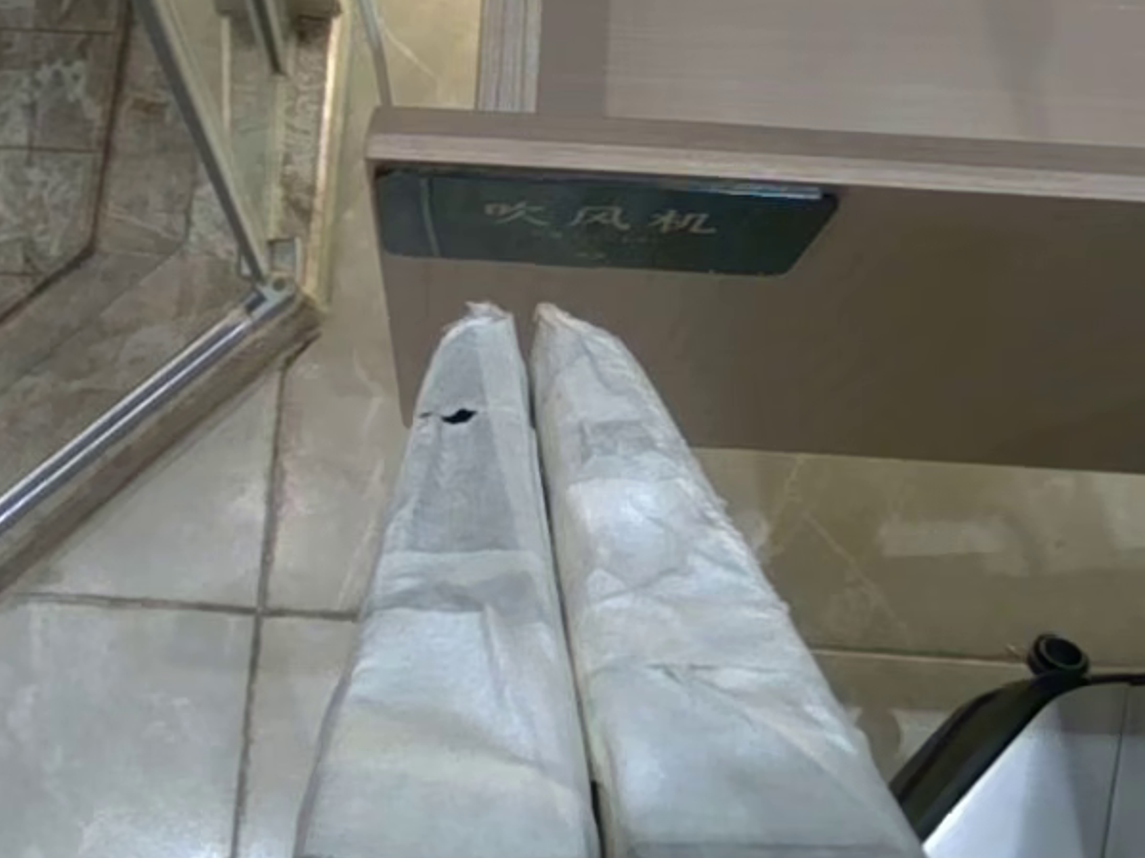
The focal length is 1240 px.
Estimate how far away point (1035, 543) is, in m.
0.62
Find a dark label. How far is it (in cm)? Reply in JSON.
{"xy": [604, 222], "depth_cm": 25.3}
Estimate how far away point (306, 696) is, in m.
0.60
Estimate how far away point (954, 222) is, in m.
0.25
